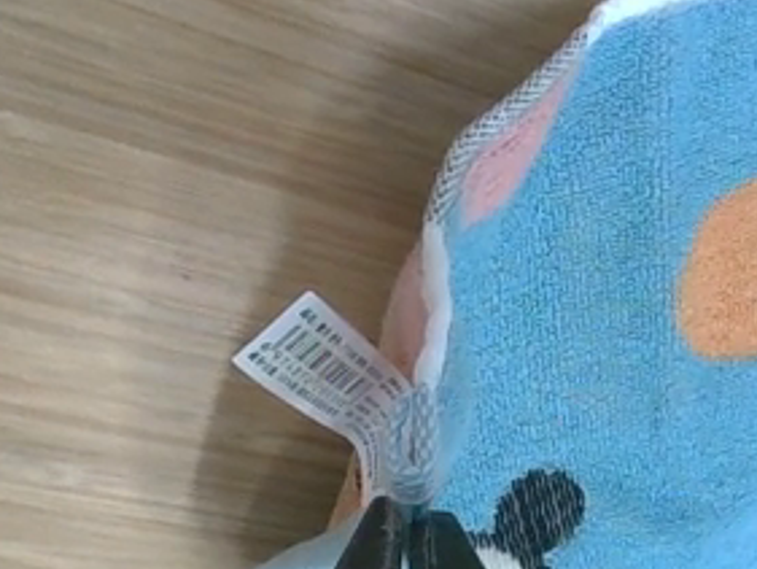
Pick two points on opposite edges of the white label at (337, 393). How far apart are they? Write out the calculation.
Physical size ≈ 1.9 cm
Edge pixels: (314, 416), (378, 354)
Size in pixels = √((378 − 314)² + (416 − 354)²) = 89 px
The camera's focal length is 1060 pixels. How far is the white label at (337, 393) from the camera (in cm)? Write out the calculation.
Depth = focal length × physical size / size in pixels = 1060 × 1.9 / 89 = 22.6 cm
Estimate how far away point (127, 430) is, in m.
0.218
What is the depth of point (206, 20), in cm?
18.2
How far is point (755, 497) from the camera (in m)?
0.263
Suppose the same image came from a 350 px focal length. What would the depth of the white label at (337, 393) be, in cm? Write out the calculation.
Depth = focal length × physical size / size in pixels = 350 × 1.9 / 89 = 7.5 cm
